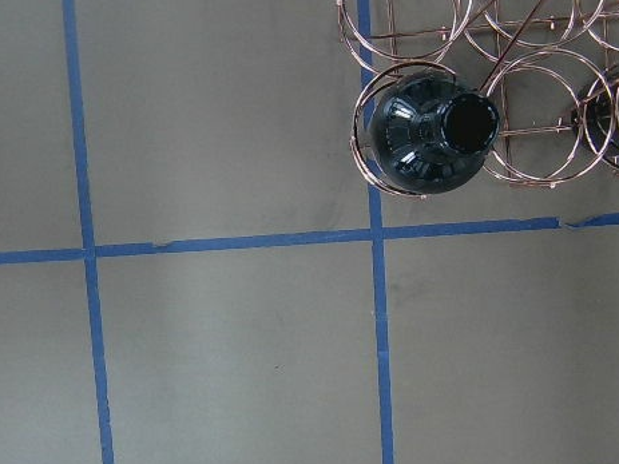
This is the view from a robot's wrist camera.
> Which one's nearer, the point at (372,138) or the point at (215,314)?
the point at (372,138)
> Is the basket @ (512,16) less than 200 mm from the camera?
no
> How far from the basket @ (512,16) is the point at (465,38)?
approximately 42 mm
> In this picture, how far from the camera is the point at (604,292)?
approximately 507 mm
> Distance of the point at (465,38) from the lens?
approximately 501 mm
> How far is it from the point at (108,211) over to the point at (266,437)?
approximately 234 mm
